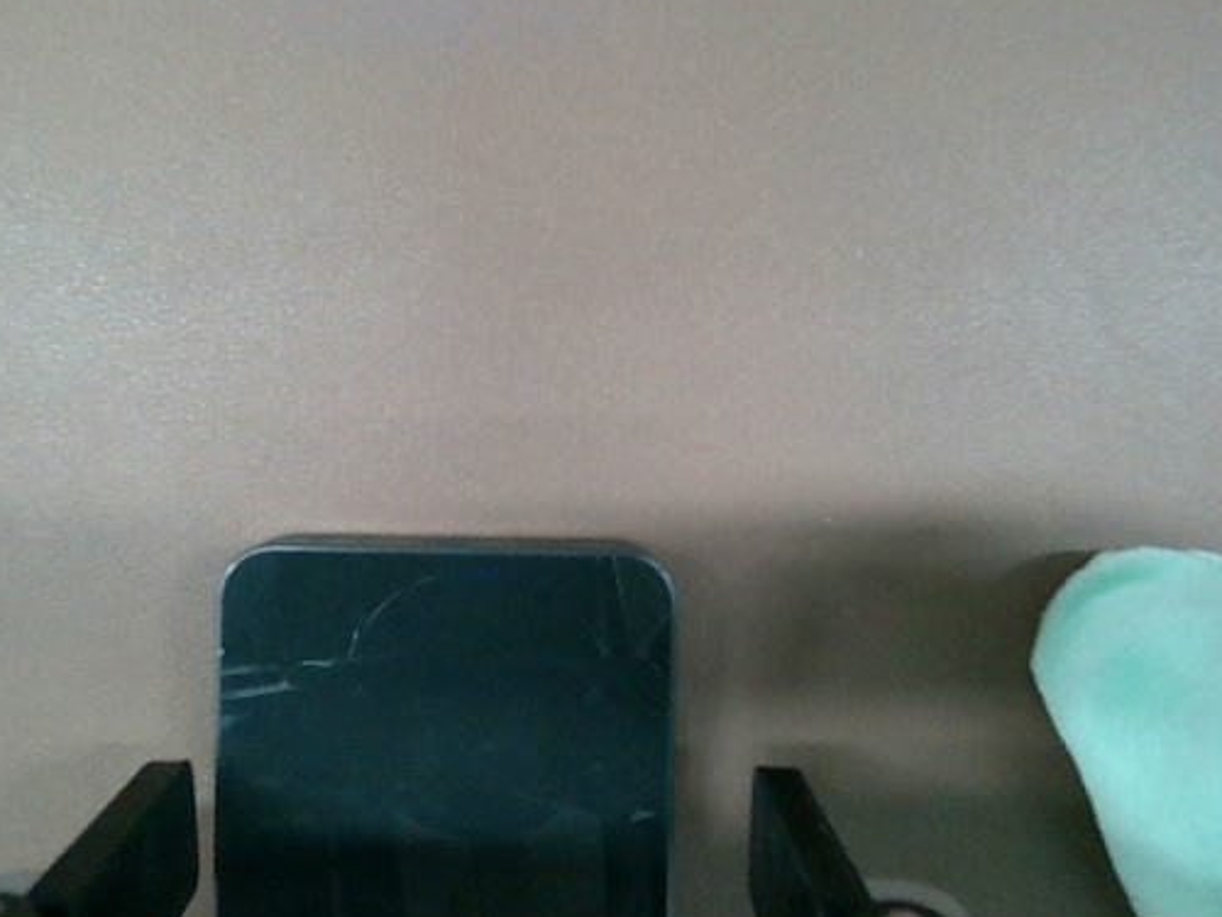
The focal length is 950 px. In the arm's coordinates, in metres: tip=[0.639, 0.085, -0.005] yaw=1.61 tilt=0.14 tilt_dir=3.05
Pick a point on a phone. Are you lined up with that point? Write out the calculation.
Phone: at (446, 781)
Going straight down, the gripper lands at: (481, 790)
Offset right in the picture ≈ -0.005 m
Offset up in the picture ≈ 0.005 m
Picture right, in the arm's axes = (cos(yaw), sin(yaw)) = (cos(1.61), sin(1.61)) = (-0.039, 0.999)
Picture up, in the arm's axes = (-sin(yaw), cos(yaw)) = (-0.999, -0.039)
Move = offset right × picture right + offset up × picture up = -0.005 × (-0.039, 0.999) + 0.005 × (-0.999, -0.039) = (-0.005, -0.005) m
New position = tip + move = (0.639, 0.085) + (-0.005, -0.005) = (0.634, 0.080) m
Distance to move = √((-0.005)² + (-0.005)²) = 0.007 m
Lined up (within 0.02 m)? 0.007 < 0.02, so yes
